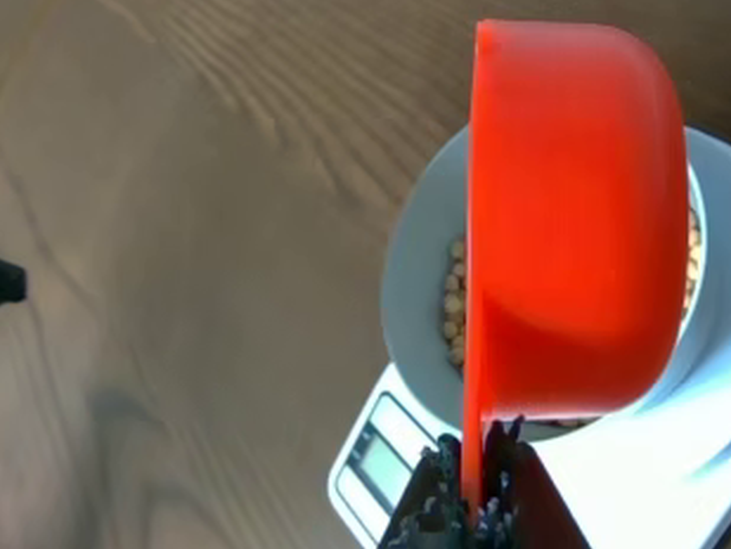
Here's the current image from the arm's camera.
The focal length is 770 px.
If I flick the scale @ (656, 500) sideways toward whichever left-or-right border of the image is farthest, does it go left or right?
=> left
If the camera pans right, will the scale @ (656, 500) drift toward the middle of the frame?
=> yes
